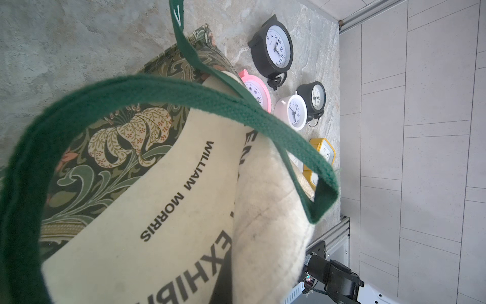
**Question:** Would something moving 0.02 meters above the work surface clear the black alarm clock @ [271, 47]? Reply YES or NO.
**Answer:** NO

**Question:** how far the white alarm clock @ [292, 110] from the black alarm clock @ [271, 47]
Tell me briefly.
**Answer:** Close to 0.152 meters.

